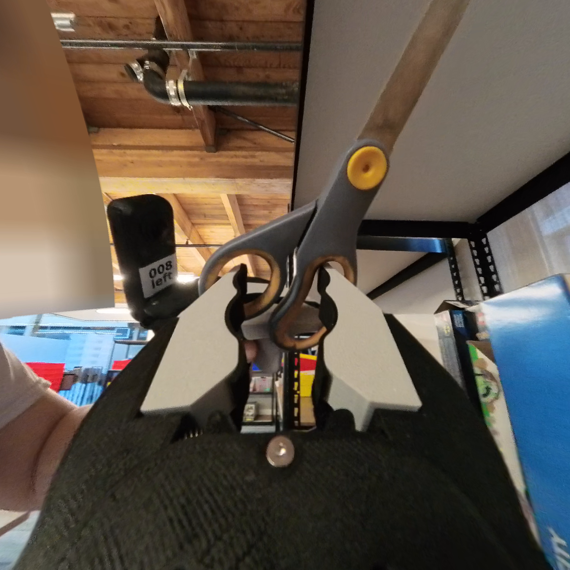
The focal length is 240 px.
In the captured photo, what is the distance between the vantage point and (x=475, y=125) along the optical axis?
0.458 meters

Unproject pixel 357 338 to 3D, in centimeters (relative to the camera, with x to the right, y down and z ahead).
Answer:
(2.5, 1.9, 8.3)

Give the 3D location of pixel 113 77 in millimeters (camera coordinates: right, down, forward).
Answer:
(-1350, -1633, 1883)

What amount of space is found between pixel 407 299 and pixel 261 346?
1204 millimetres

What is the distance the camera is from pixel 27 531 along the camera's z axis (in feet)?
6.524

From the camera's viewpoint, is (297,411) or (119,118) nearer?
(297,411)

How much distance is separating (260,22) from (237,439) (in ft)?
7.669

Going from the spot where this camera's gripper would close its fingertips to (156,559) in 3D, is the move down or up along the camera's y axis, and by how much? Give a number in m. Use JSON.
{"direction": "down", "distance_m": 0.056}

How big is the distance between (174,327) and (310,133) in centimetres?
50.3

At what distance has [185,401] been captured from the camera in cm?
6.4

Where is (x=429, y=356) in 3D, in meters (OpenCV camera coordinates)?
(0.046, 0.023, 0.076)

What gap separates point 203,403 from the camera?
0.211 ft

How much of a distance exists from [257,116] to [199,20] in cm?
69.2

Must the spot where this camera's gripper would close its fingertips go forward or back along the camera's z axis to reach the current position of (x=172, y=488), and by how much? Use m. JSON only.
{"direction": "back", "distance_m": 0.108}

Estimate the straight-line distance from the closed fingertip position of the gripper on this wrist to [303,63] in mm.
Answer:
372

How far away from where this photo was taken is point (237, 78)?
6.213 feet

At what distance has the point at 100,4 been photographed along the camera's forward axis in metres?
1.496

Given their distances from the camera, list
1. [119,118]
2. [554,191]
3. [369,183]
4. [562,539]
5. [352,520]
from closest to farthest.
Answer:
1. [352,520]
2. [369,183]
3. [562,539]
4. [554,191]
5. [119,118]

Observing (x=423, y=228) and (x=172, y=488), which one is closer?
(x=172, y=488)

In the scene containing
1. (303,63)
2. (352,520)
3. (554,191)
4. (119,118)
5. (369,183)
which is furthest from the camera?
(119,118)

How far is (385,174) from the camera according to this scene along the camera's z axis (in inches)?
4.07

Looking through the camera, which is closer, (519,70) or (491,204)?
(519,70)

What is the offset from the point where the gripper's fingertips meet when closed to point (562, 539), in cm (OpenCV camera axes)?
(18.6, 18.3, 0.6)

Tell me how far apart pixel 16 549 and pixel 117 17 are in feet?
12.568

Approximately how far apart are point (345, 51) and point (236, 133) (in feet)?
7.628

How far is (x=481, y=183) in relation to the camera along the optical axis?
60.7cm

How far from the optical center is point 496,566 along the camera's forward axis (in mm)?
37
